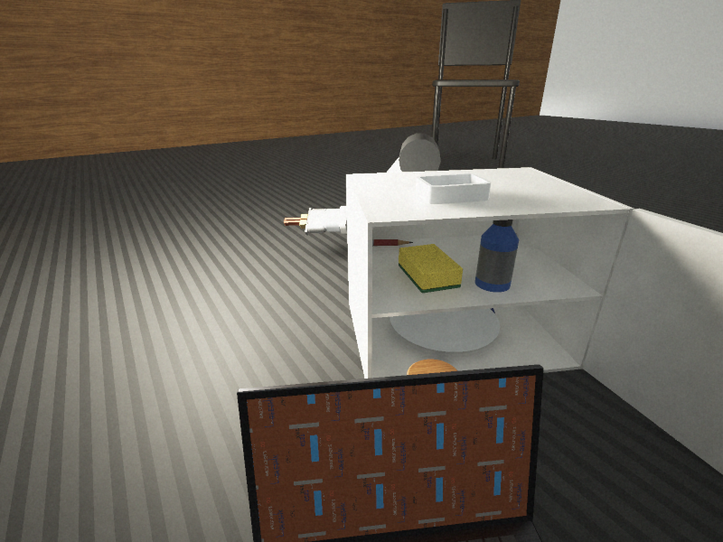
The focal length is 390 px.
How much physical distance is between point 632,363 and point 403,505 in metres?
0.440

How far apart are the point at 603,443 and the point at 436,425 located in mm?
324

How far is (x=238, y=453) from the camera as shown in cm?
56.2

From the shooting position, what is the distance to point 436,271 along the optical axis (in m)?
0.648

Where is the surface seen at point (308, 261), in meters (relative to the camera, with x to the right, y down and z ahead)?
(-0.155, -0.028, 1.140)

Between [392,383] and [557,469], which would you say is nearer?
[392,383]

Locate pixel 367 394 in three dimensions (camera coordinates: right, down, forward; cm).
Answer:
(0.6, 12.8, 40.4)

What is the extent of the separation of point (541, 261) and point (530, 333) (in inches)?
6.03

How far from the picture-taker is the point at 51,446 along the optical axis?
22.57 inches

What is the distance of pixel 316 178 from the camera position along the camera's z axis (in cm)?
206.3

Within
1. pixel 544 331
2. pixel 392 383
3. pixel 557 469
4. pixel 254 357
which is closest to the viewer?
pixel 392 383

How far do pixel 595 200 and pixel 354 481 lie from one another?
544mm

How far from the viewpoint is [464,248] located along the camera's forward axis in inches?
32.47

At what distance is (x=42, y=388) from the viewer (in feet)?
2.231

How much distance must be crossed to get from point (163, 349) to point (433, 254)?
1.846 ft

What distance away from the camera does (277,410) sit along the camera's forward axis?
1.305 feet

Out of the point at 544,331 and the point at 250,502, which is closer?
the point at 250,502

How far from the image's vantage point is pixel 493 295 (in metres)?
0.649

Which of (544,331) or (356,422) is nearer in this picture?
(356,422)

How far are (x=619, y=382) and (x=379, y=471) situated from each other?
1.530 feet

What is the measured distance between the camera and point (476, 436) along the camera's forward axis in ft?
1.407

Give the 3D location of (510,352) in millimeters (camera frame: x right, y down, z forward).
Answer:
(286, 157, 750)

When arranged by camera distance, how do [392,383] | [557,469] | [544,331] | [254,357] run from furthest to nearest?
[544,331], [254,357], [557,469], [392,383]
